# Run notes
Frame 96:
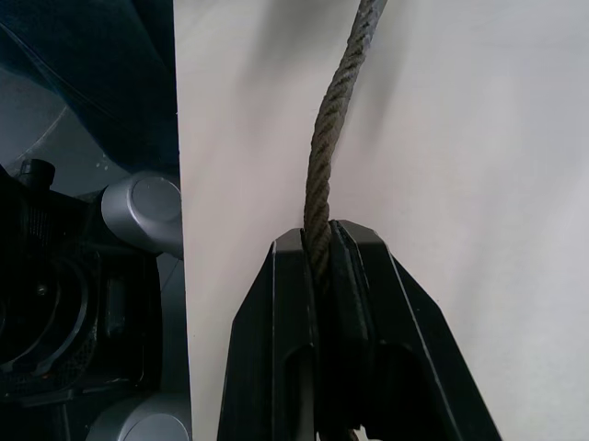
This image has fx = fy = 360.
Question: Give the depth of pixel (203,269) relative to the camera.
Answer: Measured from the camera, pixel (203,269) is 16.7 cm away.

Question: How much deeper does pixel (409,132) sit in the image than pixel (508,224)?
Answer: Behind pixel (508,224), at a greater camera distance, sits pixel (409,132), by 2.7 cm.

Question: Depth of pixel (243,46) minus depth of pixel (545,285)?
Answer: The front-to-back separation from pixel (545,285) back to pixel (243,46) is 8.0 cm.

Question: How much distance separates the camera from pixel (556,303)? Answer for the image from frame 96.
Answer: Seen from the camera, pixel (556,303) lies at a depth of 12.7 cm.

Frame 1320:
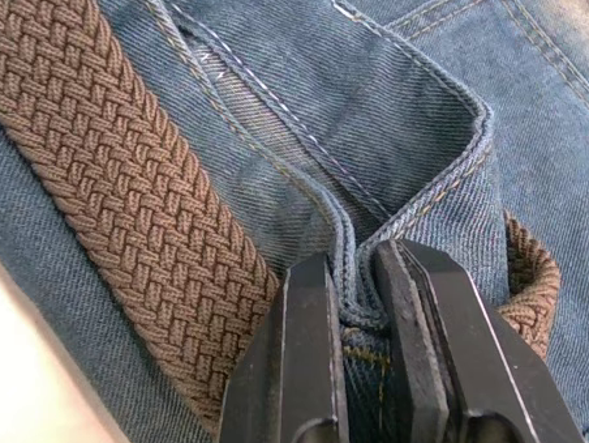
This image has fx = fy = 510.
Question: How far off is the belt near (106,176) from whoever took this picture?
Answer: The belt near (106,176) appears at a camera distance of 9.7 cm.

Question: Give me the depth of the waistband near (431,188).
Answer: The waistband near (431,188) has a depth from the camera of 9.9 cm.

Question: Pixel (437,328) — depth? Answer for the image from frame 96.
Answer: Relative to the camera, pixel (437,328) sits at a depth of 6.1 cm.

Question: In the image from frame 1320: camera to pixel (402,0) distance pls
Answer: The estimated depth of pixel (402,0) from the camera is 13.7 cm.

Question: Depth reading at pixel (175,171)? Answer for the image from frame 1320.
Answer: The depth at pixel (175,171) is 9.9 cm.

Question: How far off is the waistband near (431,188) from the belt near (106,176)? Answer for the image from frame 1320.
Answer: Measured point to point, the belt near (106,176) and the waistband near (431,188) are 6.2 cm apart.

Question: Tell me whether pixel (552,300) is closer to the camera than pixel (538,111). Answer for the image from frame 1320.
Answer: Yes

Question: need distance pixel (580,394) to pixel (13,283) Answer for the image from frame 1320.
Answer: Straight-line distance, pixel (580,394) to pixel (13,283): 12.1 cm.

